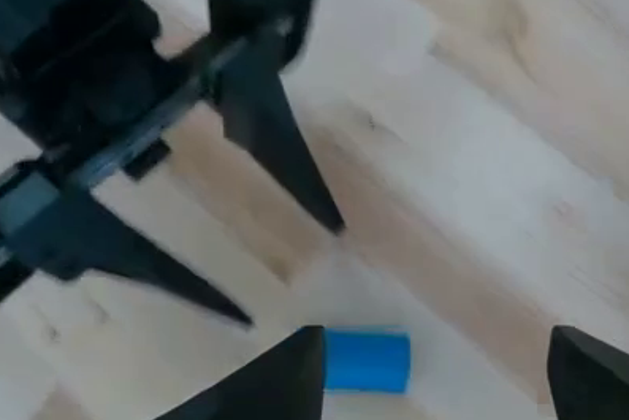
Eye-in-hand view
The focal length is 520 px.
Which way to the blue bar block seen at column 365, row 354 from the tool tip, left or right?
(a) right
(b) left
(b) left
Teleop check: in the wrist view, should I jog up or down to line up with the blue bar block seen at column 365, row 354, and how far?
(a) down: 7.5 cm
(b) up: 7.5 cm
(a) down: 7.5 cm
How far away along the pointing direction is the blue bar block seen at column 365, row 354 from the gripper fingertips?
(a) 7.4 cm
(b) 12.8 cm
(b) 12.8 cm
